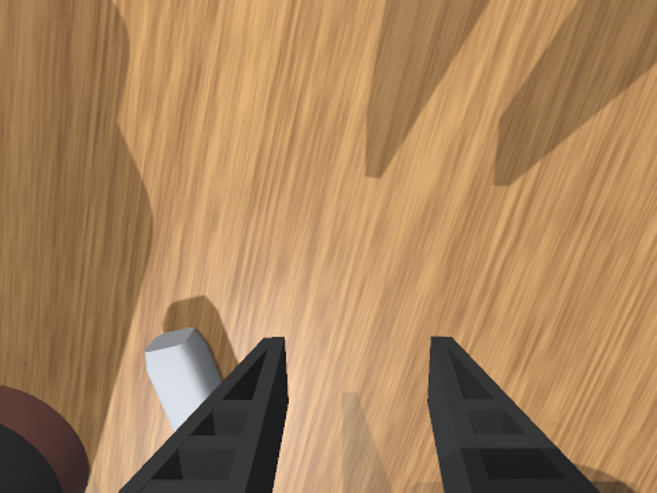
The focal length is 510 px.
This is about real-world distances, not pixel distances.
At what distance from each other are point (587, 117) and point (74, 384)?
184mm

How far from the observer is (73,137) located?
0.500 ft

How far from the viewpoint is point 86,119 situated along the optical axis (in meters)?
0.150

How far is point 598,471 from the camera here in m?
0.170

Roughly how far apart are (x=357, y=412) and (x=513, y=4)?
132 mm

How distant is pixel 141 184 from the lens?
0.508ft

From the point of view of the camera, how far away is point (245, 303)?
0.538 feet

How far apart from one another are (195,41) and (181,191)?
0.043 metres

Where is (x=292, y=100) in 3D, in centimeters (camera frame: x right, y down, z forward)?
(-1.0, -4.1, 14.1)

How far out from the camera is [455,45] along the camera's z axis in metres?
0.131

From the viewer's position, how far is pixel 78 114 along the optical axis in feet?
0.492

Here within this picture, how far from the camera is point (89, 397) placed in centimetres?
18.3

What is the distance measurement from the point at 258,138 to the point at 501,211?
0.240 ft

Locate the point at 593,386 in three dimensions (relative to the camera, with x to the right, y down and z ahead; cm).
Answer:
(8.5, 4.5, 16.0)
